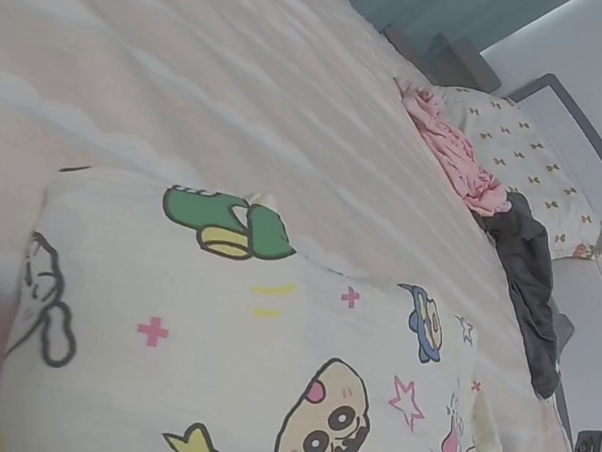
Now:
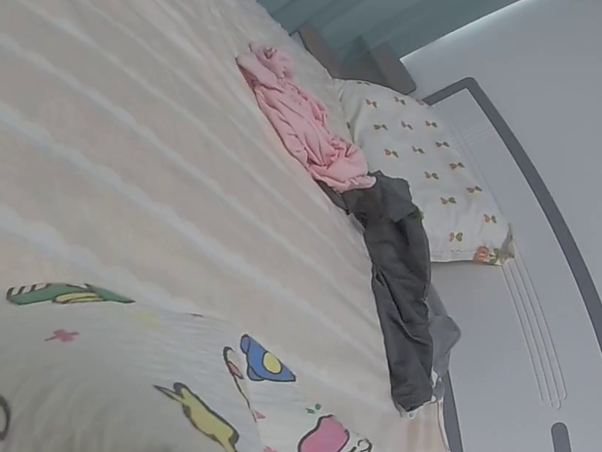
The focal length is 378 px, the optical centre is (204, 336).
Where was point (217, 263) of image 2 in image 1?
[471, 314]
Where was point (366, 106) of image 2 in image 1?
[470, 114]
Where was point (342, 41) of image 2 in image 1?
[424, 38]
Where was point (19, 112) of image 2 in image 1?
[391, 224]
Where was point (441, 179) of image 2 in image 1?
[542, 183]
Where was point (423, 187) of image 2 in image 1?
[529, 193]
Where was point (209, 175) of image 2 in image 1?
[447, 240]
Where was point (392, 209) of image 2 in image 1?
[524, 230]
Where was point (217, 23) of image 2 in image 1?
[379, 67]
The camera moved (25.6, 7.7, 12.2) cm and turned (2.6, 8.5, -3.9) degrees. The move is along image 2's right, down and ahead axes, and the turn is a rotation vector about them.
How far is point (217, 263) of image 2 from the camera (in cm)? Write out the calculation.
Same point in image 1: (471, 314)
Lens distortion: too large to triangulate
Depth by eye ~ 33.3 cm
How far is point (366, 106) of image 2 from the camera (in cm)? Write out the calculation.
Same point in image 1: (470, 114)
Lens distortion: too large to triangulate
Depth by eye ~ 94.5 cm
